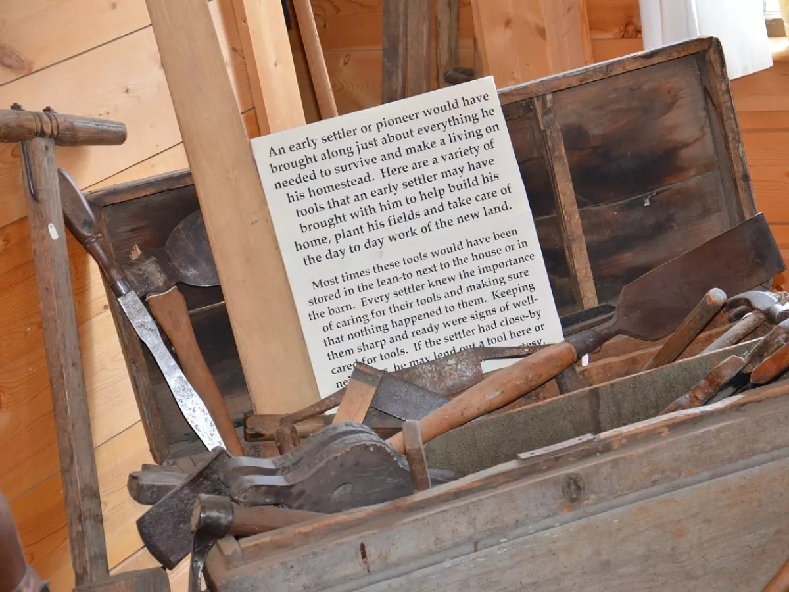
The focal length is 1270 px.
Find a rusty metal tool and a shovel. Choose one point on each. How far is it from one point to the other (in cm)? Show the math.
Rusty metal tool: at (135, 309), depth ≈ 141.1 cm
Shovel: at (630, 317), depth ≈ 143.4 cm
Gap across the image ≈ 55.4 cm
Depth gap = 143.4 - 141.1 = 2.3 cm
Total distance = sqrt(gap across the image^2 + depth gap^2) = sqrt(55.4^2 + 2.3^2) = 55.4 cm
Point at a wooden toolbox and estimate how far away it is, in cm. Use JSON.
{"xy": [565, 156], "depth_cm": 149.9}
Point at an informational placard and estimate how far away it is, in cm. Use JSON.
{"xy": [407, 233], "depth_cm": 143.5}
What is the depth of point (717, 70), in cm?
148.0
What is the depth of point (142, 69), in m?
1.620
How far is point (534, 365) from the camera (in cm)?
134.7
